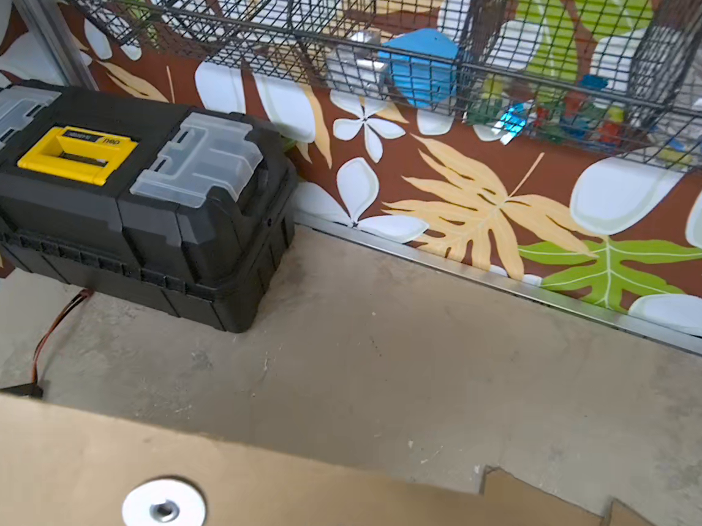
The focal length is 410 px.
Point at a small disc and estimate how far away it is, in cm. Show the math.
Position in the image: (165, 503)
Edge pixels: (122, 511), (206, 511)
Size in the image = 206 - 122 = 84 px
True size ≈ 2.5 cm
Depth = focal length * true size / size in the image = 410 * 2.5 / 84 = 12.2 cm
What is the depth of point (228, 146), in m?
0.442
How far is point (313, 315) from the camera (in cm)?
54.7
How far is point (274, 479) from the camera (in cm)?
12.2
